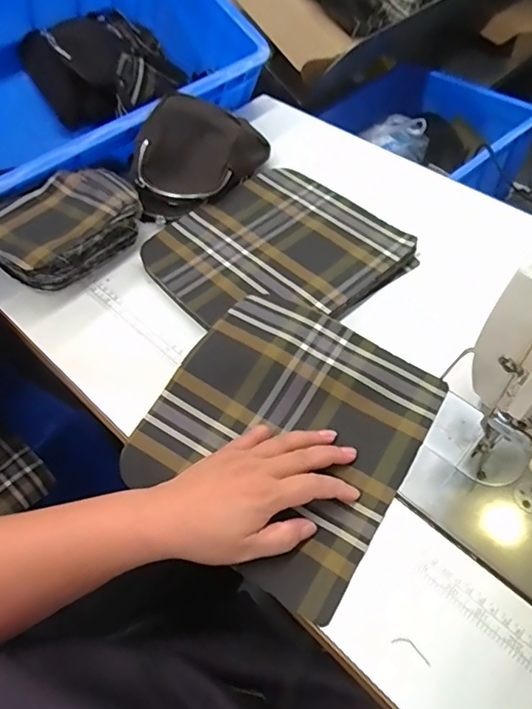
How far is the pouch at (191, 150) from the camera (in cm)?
63.6
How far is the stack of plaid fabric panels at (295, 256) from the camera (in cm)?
58.5
